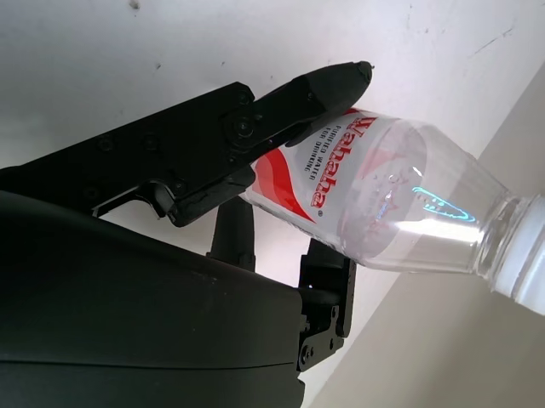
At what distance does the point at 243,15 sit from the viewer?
0.590 feet

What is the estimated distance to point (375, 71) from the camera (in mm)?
273

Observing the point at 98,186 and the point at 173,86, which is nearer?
the point at 98,186

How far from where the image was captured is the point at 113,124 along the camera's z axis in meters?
0.162

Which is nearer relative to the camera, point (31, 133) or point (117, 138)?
point (117, 138)

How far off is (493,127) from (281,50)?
46.1 cm

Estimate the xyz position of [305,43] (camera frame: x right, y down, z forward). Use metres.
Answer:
(0.016, -0.104, 0.214)

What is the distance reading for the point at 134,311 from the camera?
57 mm

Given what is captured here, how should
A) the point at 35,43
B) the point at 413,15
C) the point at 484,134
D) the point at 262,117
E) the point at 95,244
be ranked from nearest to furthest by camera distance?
the point at 95,244 < the point at 262,117 < the point at 35,43 < the point at 413,15 < the point at 484,134

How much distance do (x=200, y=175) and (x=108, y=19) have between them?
11.0cm

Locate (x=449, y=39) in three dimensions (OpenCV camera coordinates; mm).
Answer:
(166, -162, 324)

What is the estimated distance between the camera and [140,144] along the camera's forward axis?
74 mm

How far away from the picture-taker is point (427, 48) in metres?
0.307

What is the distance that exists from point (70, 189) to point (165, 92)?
118mm

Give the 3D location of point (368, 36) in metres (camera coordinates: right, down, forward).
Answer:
(0.066, -0.126, 0.248)

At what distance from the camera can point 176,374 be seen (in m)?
0.063

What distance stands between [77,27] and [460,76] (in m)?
0.375

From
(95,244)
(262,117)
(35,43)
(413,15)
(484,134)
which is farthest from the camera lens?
(484,134)

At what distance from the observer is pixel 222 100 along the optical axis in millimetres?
84

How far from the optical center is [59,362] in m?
0.048

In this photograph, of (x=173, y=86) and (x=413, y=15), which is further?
(x=413, y=15)

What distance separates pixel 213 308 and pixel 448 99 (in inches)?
15.56
